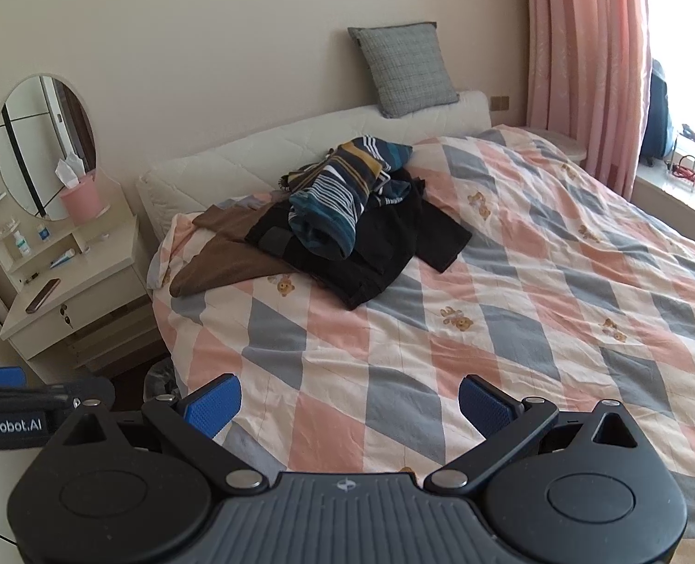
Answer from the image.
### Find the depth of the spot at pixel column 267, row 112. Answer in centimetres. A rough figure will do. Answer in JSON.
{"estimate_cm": 117}

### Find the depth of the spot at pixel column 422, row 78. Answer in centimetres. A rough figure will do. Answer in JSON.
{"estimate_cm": 122}

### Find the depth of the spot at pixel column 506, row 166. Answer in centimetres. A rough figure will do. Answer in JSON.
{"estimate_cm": 96}

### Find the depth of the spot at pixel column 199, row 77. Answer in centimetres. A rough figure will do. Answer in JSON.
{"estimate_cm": 98}

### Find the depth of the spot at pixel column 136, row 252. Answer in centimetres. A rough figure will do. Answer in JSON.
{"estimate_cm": 93}

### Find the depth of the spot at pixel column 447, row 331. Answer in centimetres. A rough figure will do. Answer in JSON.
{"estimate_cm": 65}

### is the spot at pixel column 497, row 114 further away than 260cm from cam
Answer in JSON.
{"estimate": false}

